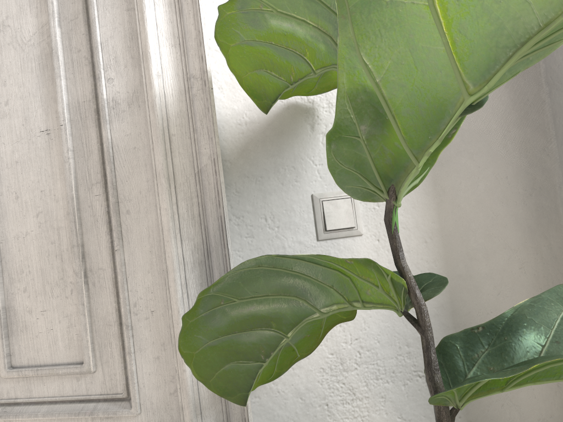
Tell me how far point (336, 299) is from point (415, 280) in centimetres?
9

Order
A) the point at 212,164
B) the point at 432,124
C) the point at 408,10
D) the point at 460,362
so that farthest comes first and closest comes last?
the point at 212,164
the point at 460,362
the point at 432,124
the point at 408,10

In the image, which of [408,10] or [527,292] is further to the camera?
[527,292]

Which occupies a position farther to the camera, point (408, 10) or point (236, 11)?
point (236, 11)

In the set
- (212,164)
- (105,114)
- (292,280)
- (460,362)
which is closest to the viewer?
(460,362)

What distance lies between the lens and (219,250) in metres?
0.77

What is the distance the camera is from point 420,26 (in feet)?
1.20

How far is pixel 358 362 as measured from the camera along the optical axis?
82cm

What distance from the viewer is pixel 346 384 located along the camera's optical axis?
82 centimetres

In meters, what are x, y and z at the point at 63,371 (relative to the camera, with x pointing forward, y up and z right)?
(0.86, -0.28, -0.38)

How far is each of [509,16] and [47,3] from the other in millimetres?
846

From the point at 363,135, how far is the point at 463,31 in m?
0.14

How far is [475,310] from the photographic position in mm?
860

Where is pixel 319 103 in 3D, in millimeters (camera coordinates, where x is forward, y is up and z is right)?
(845, 195, 65)

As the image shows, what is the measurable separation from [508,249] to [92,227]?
74cm

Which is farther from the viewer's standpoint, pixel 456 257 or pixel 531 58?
pixel 456 257

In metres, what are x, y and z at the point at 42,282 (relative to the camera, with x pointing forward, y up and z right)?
(0.89, -0.12, -0.44)

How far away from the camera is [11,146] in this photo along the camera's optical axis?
0.91 metres

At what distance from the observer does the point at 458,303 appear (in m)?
0.86

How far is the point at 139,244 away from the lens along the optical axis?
32.0 inches

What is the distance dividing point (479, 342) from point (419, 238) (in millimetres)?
401

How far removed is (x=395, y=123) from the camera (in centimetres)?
42

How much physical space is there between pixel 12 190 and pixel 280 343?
612 millimetres
